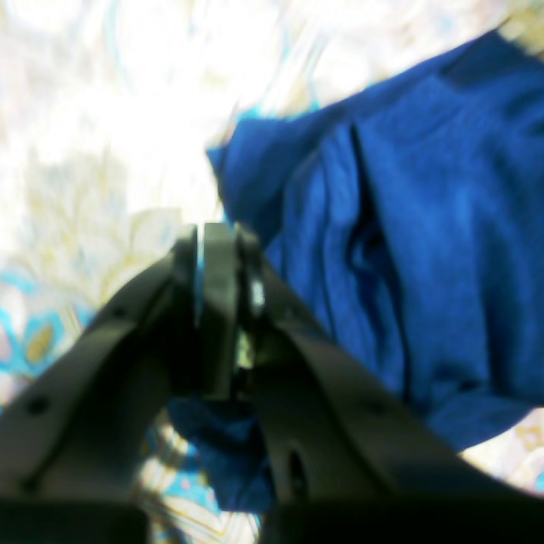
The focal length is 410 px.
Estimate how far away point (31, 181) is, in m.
0.18
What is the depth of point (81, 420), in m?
0.06
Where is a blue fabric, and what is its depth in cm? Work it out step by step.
Position in the image: (465, 205)
Edge pixels: (406, 72), (543, 405)
Size in pixels = sqrt((543 - 406)**2 + (405 - 72)**2) = 360 px
Actual size ~ 17.5 cm
Distance from the camera = focal length * actual size / size in pixels = 410 * 17.5 / 360 = 19.9 cm
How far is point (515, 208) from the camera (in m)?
0.20
